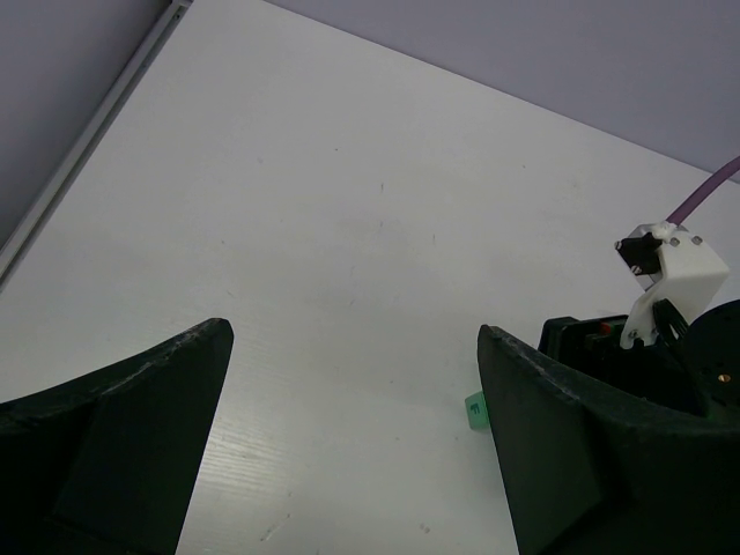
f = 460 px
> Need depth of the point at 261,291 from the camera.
43.7 cm
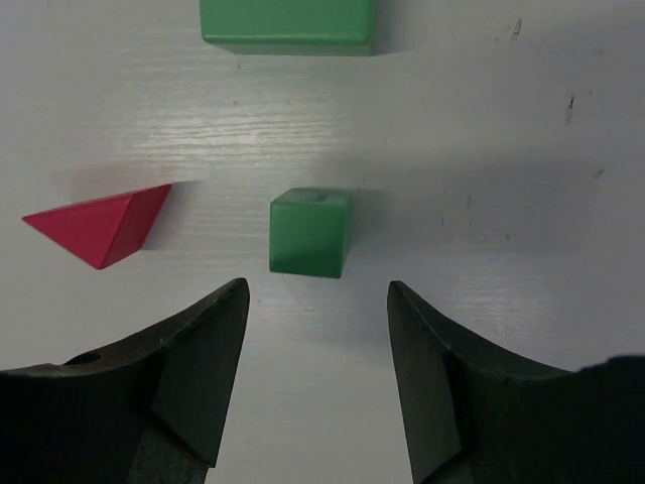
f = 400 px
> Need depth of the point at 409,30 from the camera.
15.2 cm
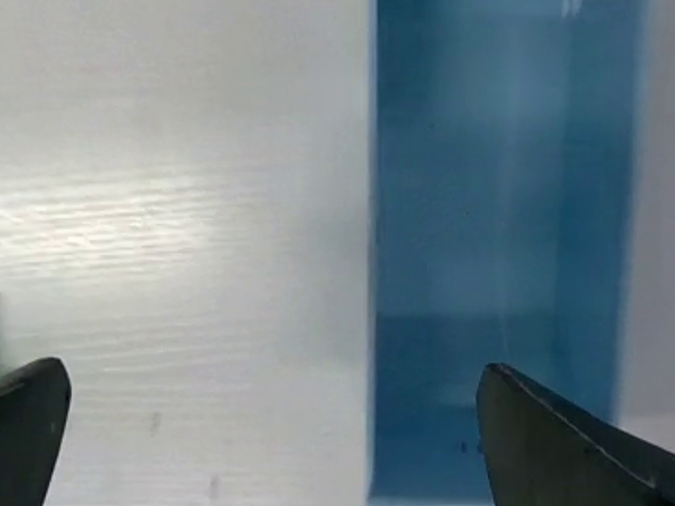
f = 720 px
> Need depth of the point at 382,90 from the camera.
27.7 cm
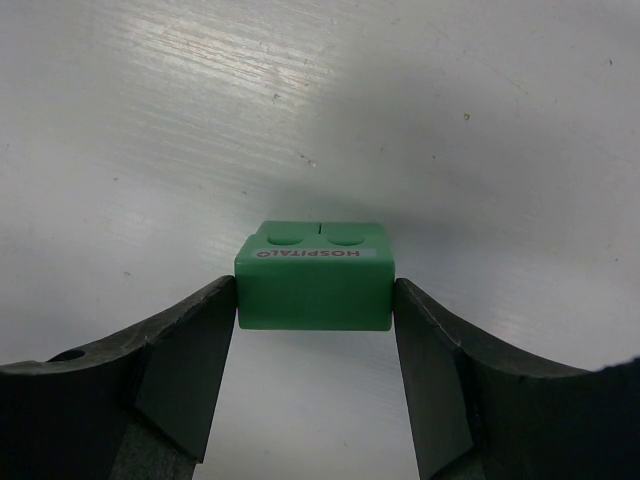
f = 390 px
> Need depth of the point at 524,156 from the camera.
18.7 cm
